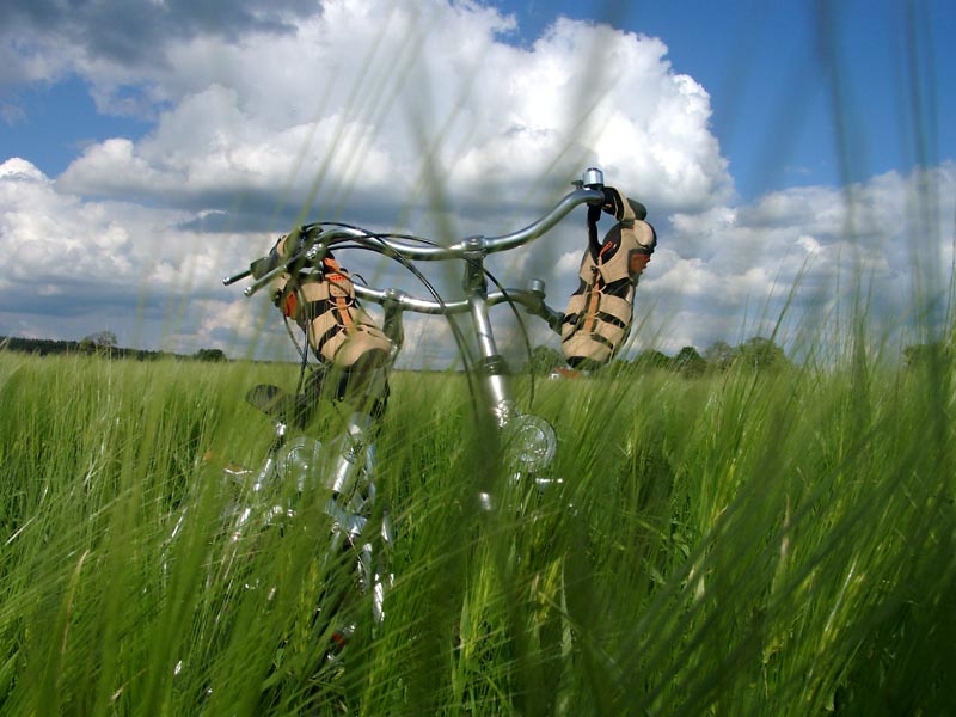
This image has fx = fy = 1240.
How far back from the lens is the silver metal tube at (469, 244) (metres)? Answer in JSON.
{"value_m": 1.95}
Estimate, in the real 3D scene, the distance from the spot at pixel (932, 484) to the silver metal tube at (469, 244). (Unit: metres) Answer in JSON.
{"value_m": 0.92}
What's the camera's distance to the spot at pixel (932, 484) (metres)? Answer in JSON.
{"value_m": 2.14}
